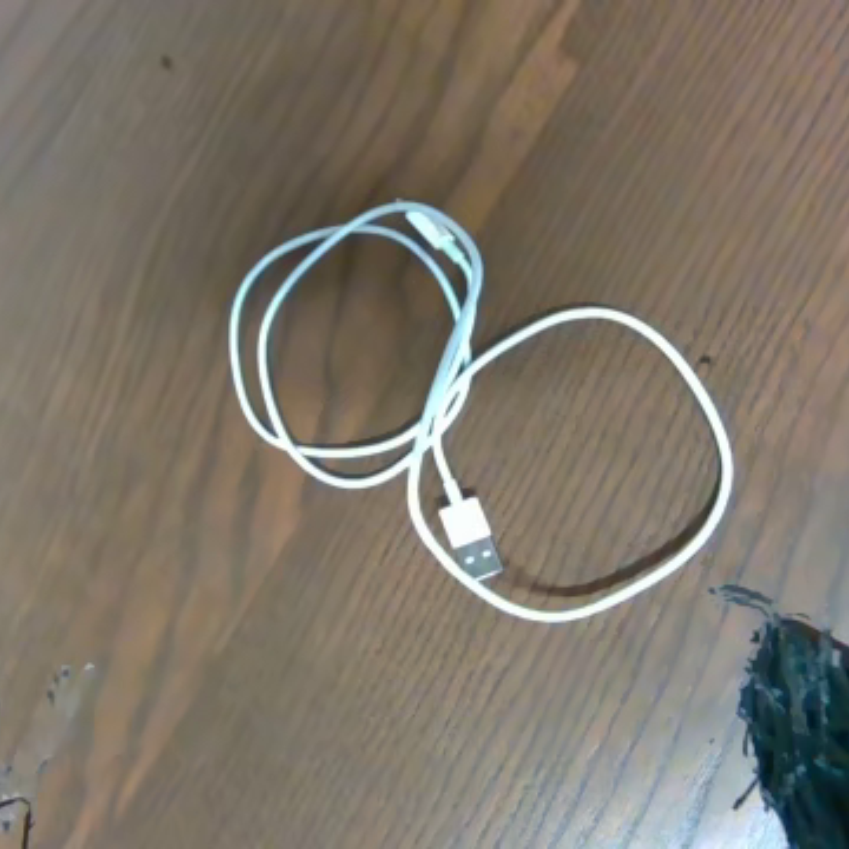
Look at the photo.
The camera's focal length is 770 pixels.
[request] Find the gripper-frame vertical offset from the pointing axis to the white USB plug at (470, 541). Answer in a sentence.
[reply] You'd move 7.2 cm down.
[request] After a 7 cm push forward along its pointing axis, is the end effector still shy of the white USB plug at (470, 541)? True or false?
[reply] True
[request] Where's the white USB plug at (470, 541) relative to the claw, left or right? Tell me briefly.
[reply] Should be right.
